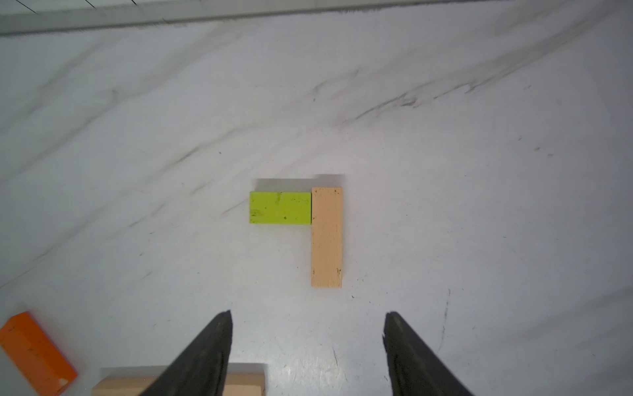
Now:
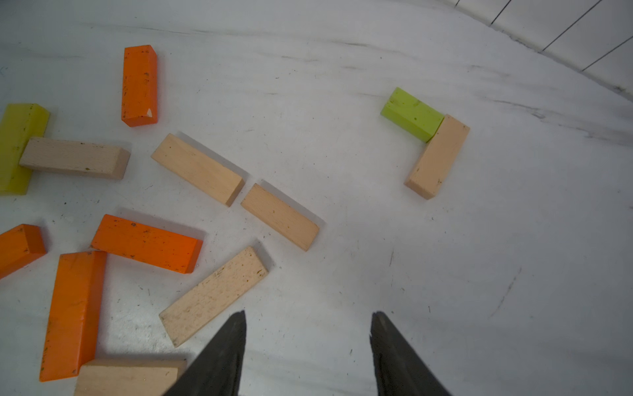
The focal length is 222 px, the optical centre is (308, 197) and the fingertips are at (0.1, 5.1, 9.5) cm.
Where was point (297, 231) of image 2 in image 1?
out of view
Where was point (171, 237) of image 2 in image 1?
out of view
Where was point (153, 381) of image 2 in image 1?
out of view
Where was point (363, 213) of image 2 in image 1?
[291, 334]
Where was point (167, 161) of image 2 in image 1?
out of view
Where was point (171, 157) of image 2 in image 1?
out of view
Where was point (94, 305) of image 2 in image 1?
out of view
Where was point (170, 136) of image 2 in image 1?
out of view
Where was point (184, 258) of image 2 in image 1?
out of view
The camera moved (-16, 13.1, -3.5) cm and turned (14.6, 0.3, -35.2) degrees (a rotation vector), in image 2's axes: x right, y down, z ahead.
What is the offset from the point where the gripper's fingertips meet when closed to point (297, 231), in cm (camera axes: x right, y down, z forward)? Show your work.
In image 1: out of view, so can't triangulate
Depth ≈ 20.4 cm
Right of the camera ≈ -1.0 cm
Down from the camera ≈ 2.9 cm
From the fingertips = (right, down, depth) − fingertips = (-1.0, 2.9, 20.4) − (0.1, 5.1, 9.5) = (-1.1, -2.2, 10.9) cm
Between the fingers? no
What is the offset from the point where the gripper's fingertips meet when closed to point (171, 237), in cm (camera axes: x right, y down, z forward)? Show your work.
In image 1: out of view, so can't triangulate
Depth ≈ 19.8 cm
Right of the camera ≈ -12.1 cm
Down from the camera ≈ 3.3 cm
From the fingertips = (right, down, depth) − fingertips = (-12.1, 3.3, 19.8) − (0.1, 5.1, 9.5) = (-12.2, -1.8, 10.3) cm
Between the fingers? no
